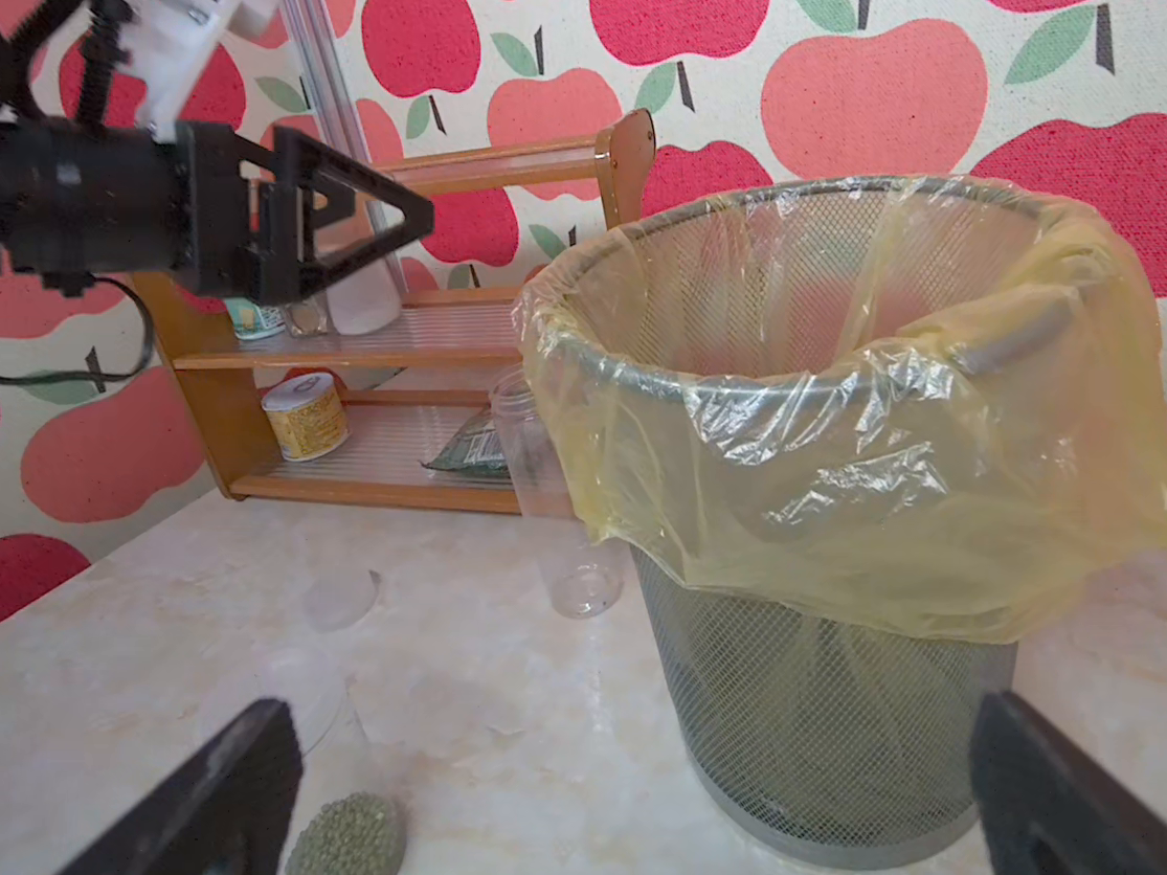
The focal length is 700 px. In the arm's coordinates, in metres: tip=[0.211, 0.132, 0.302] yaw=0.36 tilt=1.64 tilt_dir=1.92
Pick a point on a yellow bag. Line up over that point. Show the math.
Yellow bag: pixel (846, 383)
Going straight down, the gripper lands: below the image
Gap right in the image: about 0.064 m
Gap up in the image: about 0.129 m
Image right, in the arm's axes = (cos(yaw), sin(yaw)) = (cos(0.36), sin(0.36)) = (0.936, 0.352)
Image up, in the arm's axes = (-sin(yaw), cos(yaw)) = (-0.352, 0.936)
Move = gap right * image right + gap up * image up = 0.064 * (0.936, 0.352) + 0.129 * (-0.352, 0.936) = (0.014, 0.143) m
New position = tip + move = (0.211, 0.132) + (0.014, 0.143) = (0.225, 0.275) m
Distance to move = sqrt(0.014^2 + 0.143^2) = 0.144 m
Lined up to begin with (within 0.02 m)? 0.144 >= 0.02, so no
